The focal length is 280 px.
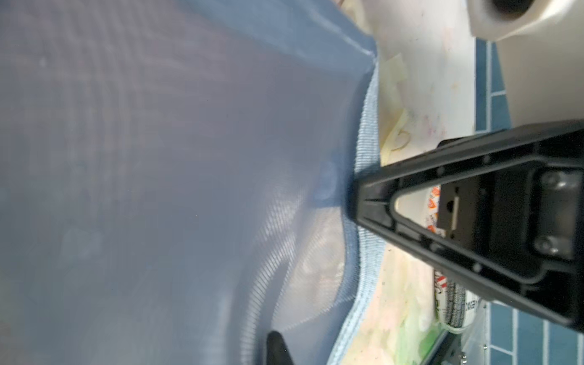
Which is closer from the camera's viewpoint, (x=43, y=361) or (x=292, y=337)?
(x=43, y=361)

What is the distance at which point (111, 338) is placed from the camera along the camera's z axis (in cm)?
10.4

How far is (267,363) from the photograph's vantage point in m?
0.079

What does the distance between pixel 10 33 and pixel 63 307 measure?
86 mm

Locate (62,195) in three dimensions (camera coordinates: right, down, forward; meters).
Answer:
(-0.080, 0.004, 0.089)

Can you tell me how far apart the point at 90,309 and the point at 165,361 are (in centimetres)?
4.3

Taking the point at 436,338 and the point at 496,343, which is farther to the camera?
the point at 496,343

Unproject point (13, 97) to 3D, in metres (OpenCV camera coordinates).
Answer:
(-0.088, -0.025, 0.078)

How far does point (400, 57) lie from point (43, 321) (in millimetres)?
322

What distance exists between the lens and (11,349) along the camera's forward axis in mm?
81

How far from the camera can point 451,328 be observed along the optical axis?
0.381m

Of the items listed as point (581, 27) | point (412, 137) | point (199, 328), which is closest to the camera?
point (581, 27)

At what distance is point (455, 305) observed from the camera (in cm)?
37.4

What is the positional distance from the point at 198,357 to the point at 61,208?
9.0cm

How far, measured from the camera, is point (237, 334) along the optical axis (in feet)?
0.491

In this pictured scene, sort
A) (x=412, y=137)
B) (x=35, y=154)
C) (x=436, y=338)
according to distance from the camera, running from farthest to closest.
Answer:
(x=436, y=338) > (x=412, y=137) > (x=35, y=154)

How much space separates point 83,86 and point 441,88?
0.411 metres

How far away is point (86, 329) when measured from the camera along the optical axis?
97 mm

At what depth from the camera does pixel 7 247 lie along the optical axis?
0.079 metres

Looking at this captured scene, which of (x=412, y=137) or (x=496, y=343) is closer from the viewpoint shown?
(x=412, y=137)

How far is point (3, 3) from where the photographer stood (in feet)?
0.246

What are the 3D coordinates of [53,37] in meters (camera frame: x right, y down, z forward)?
(-0.080, -0.046, 0.085)

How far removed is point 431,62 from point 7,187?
406 millimetres
